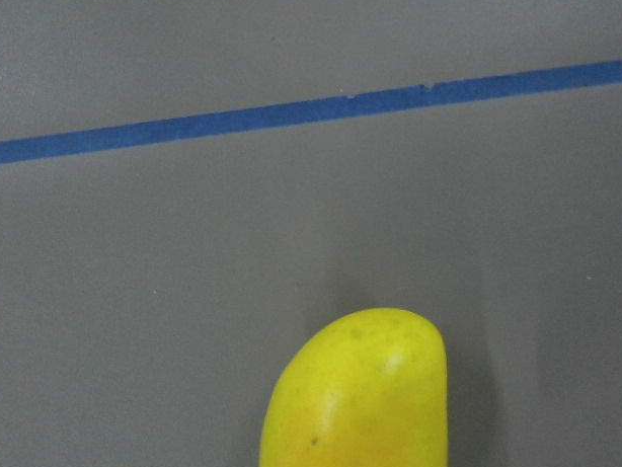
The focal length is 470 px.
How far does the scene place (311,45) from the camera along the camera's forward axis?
7.93 inches

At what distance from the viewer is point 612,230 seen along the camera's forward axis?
7.53 inches

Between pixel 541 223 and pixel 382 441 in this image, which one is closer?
pixel 382 441

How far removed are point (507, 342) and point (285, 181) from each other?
0.112 metres

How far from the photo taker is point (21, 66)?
0.206m

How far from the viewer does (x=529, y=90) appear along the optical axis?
19.6cm

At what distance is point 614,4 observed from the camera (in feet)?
0.646

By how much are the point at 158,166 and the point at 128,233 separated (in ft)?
0.103

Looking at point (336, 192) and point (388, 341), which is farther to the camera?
point (336, 192)

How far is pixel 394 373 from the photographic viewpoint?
0.474 feet

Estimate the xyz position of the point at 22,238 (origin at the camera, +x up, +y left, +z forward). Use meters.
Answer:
(-0.002, 0.124, 0.202)

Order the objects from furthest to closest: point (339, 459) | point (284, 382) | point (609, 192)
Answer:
point (609, 192) → point (284, 382) → point (339, 459)

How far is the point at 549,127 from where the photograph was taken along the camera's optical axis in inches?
7.68

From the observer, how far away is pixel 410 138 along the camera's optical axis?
19.7cm

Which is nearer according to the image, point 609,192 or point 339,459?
point 339,459

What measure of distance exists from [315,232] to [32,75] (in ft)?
0.466

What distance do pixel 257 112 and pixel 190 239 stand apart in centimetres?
6.1

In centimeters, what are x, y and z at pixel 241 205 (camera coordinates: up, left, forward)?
(1.2, 2.9, 19.9)

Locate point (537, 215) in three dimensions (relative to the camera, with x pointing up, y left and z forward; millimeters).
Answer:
(7, -93, 193)

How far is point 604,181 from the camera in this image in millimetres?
193

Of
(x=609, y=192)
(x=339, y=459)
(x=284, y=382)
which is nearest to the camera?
(x=339, y=459)

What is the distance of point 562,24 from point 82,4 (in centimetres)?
20.8

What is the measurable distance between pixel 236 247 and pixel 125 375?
7.1 cm
